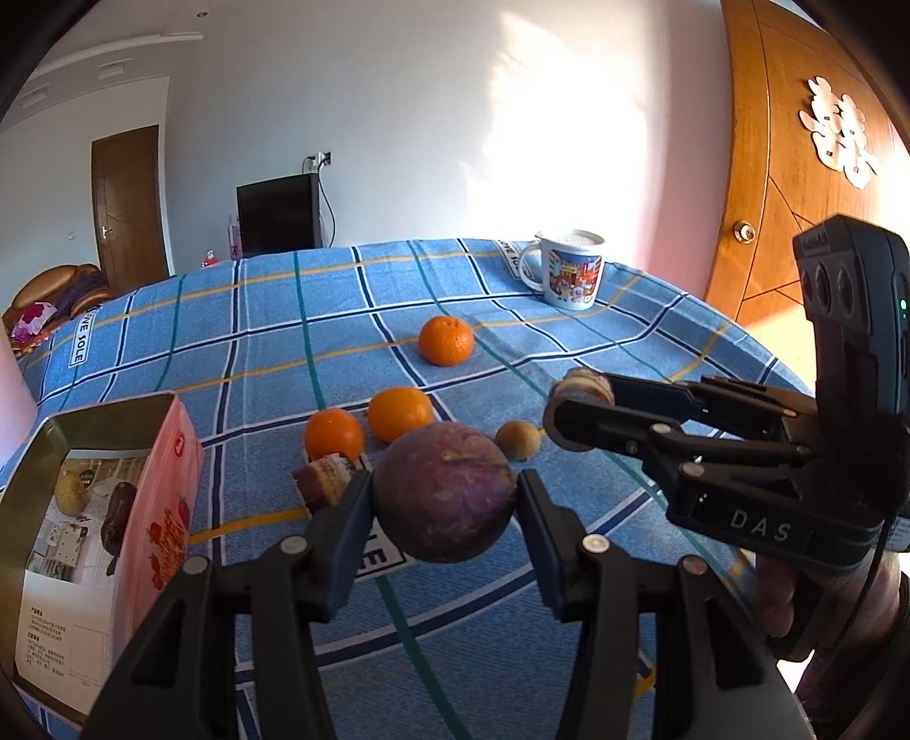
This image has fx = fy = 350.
**Stretching a string straight from the camera to each, which of the dull yellow-brown fruit located at (516, 438) or the purple fruit located at (443, 484) needs more string?**
The dull yellow-brown fruit

**Which of the printed white mug or the purple fruit located at (443, 484) could the wrist camera touch with a shorter straight move?**
The purple fruit

